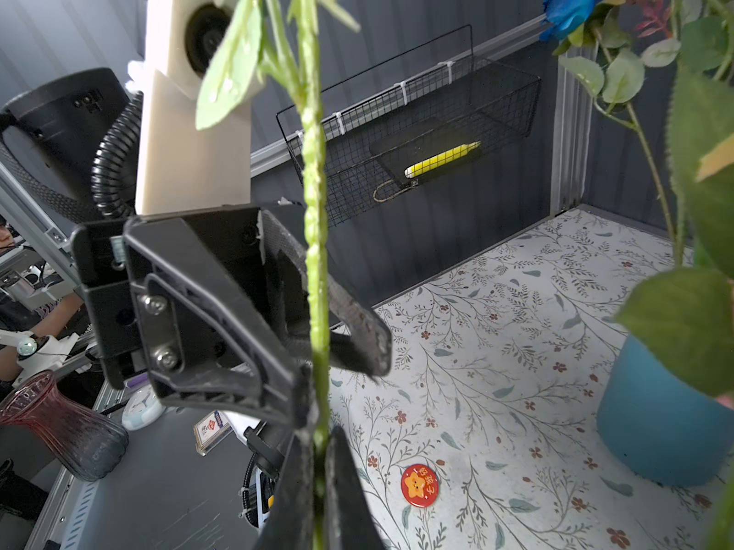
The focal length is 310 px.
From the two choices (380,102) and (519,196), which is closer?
(380,102)

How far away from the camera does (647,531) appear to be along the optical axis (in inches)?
14.57

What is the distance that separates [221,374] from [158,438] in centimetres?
68.7

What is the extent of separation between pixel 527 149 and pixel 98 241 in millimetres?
830

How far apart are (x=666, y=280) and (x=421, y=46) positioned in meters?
0.586

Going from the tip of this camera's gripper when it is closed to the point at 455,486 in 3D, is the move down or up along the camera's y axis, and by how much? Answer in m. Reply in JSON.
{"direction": "down", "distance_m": 0.210}

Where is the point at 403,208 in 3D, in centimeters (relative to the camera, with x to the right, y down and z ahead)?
(7.3, -13.7, 69.5)

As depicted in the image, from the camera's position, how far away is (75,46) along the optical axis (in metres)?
0.368

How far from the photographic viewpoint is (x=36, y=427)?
0.469 metres

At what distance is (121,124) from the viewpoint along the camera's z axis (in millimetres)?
138

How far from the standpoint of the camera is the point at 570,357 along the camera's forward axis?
1.732ft

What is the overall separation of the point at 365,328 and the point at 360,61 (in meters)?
0.558

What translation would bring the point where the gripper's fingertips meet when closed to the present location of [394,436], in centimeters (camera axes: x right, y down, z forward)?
(5.3, 18.5, 40.0)

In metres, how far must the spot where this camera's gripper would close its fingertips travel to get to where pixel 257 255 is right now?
0.079

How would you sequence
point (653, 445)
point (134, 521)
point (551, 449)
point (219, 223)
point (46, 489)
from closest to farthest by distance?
point (219, 223), point (653, 445), point (551, 449), point (134, 521), point (46, 489)

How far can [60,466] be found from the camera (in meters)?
0.598

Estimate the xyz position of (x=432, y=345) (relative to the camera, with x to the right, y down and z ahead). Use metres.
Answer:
(0.116, 0.123, 0.604)

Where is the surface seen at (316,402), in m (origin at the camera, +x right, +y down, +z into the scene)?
(-0.013, 0.030, 0.077)

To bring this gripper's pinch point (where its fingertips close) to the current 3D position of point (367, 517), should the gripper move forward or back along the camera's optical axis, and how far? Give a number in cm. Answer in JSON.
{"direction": "back", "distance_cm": 3.1}

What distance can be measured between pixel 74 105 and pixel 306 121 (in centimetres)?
14.6

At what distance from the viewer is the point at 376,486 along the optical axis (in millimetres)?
448

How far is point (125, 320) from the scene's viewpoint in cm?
11.3

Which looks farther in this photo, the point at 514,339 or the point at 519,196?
the point at 519,196

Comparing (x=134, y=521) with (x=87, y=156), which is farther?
(x=134, y=521)

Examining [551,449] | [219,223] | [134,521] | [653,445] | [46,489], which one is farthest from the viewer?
[46,489]

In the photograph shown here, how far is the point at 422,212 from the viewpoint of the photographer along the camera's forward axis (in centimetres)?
71.9
